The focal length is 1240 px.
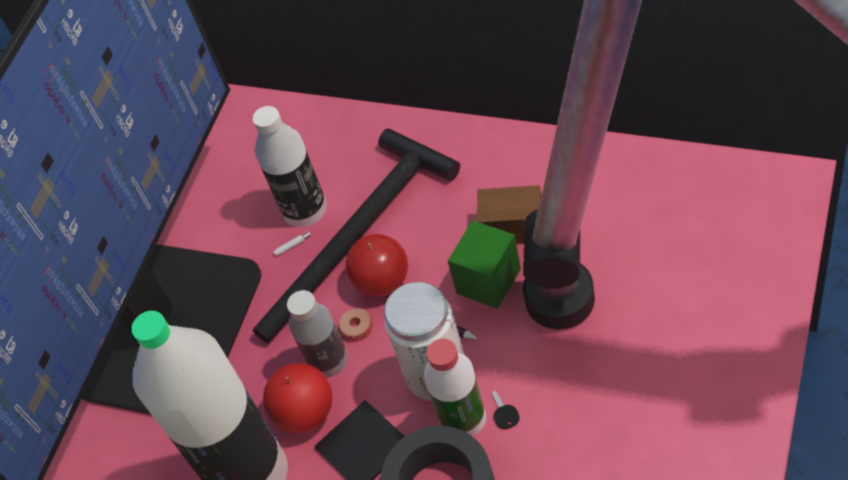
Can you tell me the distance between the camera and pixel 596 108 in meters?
1.095

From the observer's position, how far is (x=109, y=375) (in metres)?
1.440

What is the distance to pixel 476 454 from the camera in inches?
49.60

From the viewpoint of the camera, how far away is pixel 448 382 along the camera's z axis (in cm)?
123.8

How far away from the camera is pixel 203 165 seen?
161.6cm

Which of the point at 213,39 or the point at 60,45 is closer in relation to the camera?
the point at 60,45

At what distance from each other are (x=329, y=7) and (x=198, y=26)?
0.378 m

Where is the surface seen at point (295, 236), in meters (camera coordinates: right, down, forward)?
(-0.158, -0.004, 1.523)

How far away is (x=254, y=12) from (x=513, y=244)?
0.663 metres

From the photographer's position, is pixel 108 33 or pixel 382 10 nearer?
pixel 108 33

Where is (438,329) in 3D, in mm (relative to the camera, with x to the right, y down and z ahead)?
(15, 90, 1252)

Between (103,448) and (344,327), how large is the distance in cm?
30.3

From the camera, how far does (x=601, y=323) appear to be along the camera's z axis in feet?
4.520

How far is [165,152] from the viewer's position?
4.576ft

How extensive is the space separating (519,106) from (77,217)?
2.559 ft

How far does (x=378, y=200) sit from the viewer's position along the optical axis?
59.14 inches

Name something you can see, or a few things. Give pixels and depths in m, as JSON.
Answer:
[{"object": "plug", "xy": [291, 244], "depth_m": 1.507}, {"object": "tile", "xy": [360, 443], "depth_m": 1.337}]
